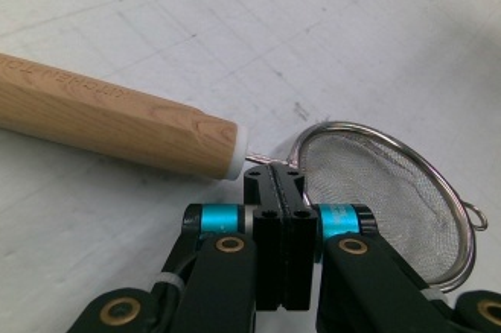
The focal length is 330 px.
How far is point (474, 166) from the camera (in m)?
0.17
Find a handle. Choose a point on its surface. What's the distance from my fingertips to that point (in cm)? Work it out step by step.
Where the fingertips would meet: pixel (269, 198), depth ≈ 11.2 cm
Handle: pixel (76, 111), depth ≈ 8.9 cm
Forward = object depth − fingertip depth = 8.9 − 11.2 = -2.3 cm
Right of the fingertips ≈ -5.4 cm
Down from the fingertips ≈ -2.5 cm
Straight-line distance = √(forward² + right² + down²) = √((-2.3)² + (-5.4)² + (-2.5)²) = 6.4 cm
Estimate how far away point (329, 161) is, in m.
0.13
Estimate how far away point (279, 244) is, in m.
0.07
